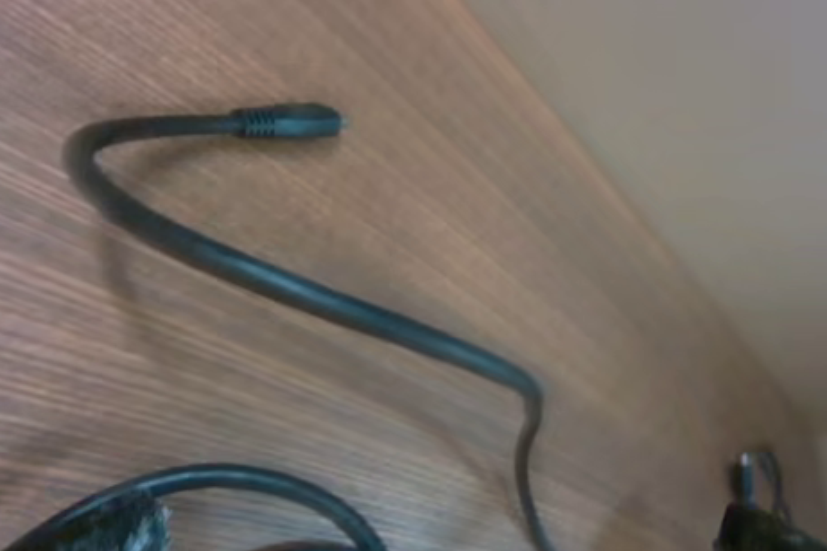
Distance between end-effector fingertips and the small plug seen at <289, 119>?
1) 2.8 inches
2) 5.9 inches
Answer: 2) 5.9 inches
